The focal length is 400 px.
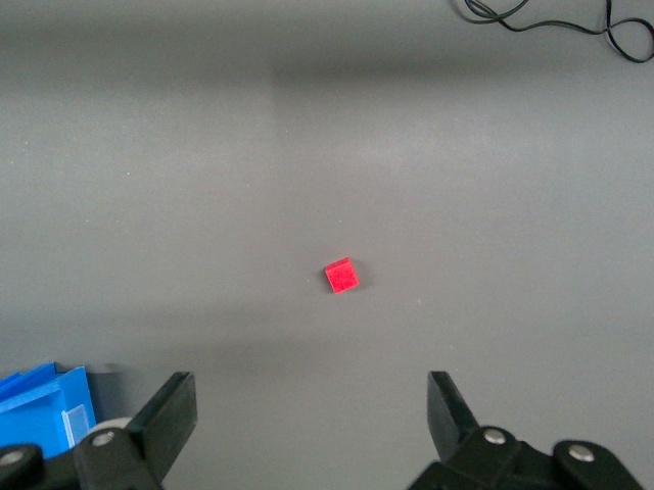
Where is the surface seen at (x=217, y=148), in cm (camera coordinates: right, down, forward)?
(-15.7, -13.7, 55.2)

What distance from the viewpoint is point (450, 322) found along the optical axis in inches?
22.89

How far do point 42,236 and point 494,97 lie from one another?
67.3cm

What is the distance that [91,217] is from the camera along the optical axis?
0.566m

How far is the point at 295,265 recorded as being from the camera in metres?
0.572

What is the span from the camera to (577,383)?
59.2 cm

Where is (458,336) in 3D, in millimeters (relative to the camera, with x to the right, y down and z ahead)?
(190, 133, 584)

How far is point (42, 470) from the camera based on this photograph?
99 mm

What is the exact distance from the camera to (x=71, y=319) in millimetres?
584

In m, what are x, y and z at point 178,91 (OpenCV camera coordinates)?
(-0.209, -0.215, 0.543)

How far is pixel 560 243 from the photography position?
1.857 feet

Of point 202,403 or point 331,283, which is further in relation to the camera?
point 202,403

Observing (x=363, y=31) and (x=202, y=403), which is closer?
(x=363, y=31)

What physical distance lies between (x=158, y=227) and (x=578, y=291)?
0.618 m

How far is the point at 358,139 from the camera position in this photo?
55.0 cm

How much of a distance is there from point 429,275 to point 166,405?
0.489 m

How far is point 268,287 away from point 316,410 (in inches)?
8.05

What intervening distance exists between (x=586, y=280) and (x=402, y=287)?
0.269m

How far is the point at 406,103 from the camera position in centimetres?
54.4

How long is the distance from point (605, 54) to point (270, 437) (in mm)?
730

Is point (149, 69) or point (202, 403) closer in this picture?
point (149, 69)
